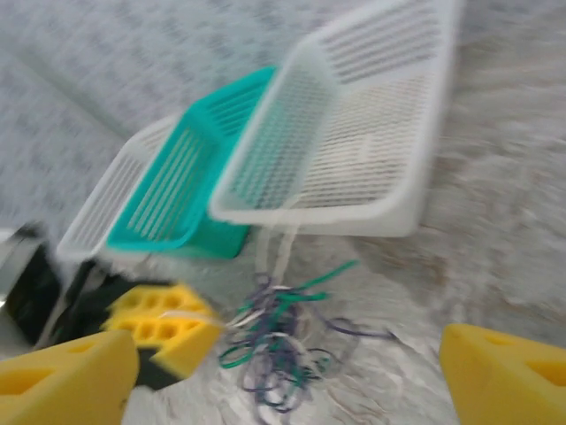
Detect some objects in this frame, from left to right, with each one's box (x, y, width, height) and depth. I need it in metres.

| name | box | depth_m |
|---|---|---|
| white plastic basket | [57, 115, 123, 147] | 0.786 |
| teal plastic basket | [107, 67, 167, 191] | 0.662 |
| white plastic basket | [210, 0, 253, 236] | 0.519 |

